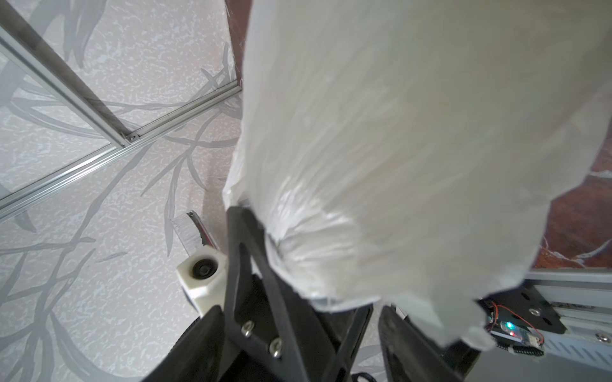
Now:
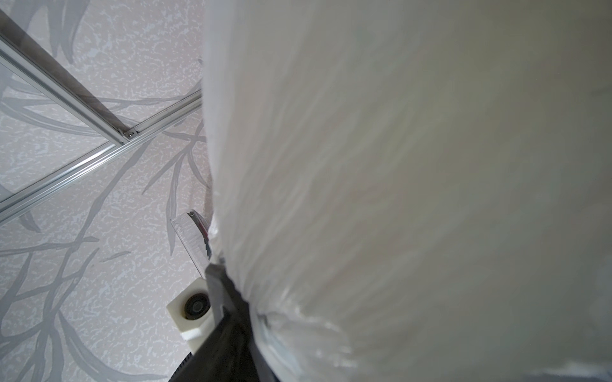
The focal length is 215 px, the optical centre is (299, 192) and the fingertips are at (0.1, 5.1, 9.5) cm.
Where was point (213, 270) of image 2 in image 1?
[234, 209]
